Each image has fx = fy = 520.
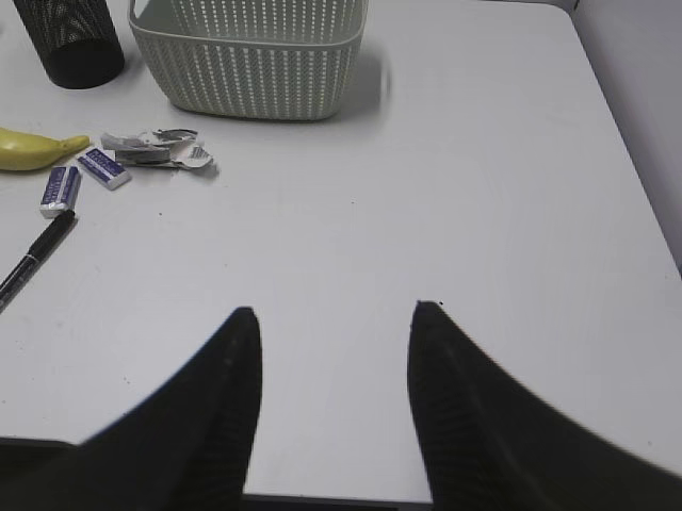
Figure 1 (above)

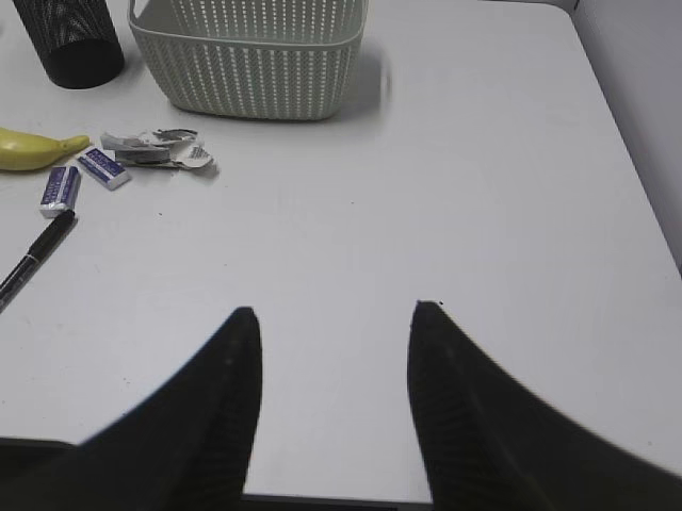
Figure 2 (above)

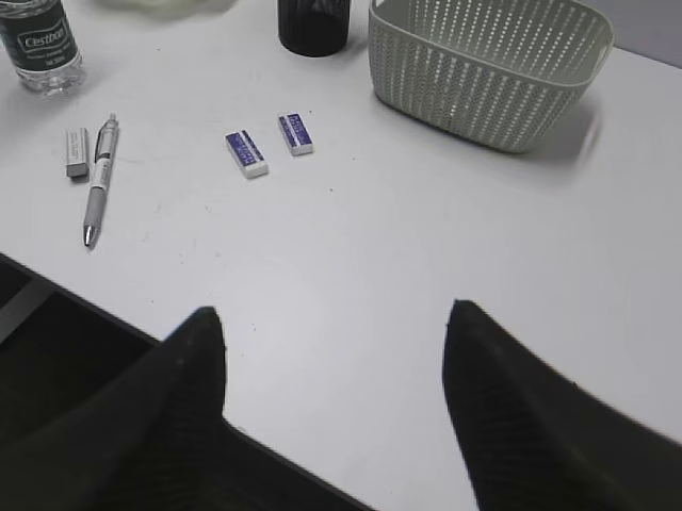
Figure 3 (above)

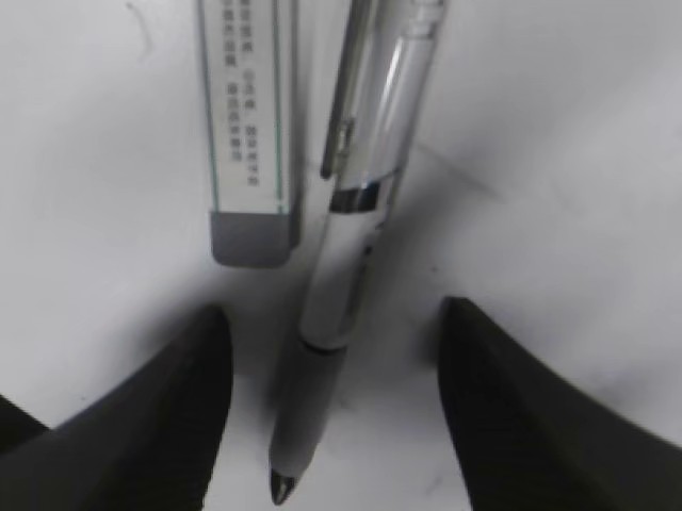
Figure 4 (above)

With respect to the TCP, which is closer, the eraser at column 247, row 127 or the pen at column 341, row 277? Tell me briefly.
Go with the pen.

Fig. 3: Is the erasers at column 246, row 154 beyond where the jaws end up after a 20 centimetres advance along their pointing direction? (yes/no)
yes

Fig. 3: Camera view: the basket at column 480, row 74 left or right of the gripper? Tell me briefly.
Right!

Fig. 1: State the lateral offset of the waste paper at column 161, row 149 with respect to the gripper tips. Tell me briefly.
It comes to 14 centimetres to the left.

